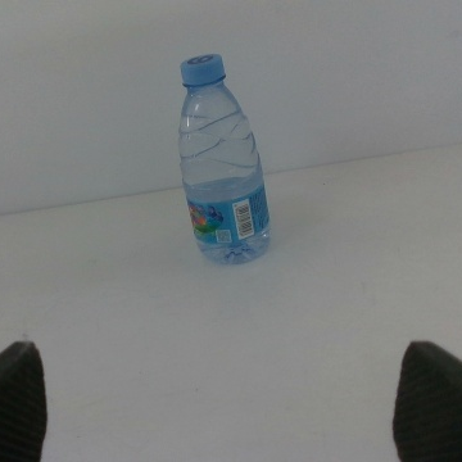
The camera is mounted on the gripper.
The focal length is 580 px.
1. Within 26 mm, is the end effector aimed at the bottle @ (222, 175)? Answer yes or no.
no
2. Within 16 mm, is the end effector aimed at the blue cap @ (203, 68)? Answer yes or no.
no
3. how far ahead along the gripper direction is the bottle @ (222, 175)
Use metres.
Roughly 0.342 m.
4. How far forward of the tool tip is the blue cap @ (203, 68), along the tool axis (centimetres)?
34.2 cm more.
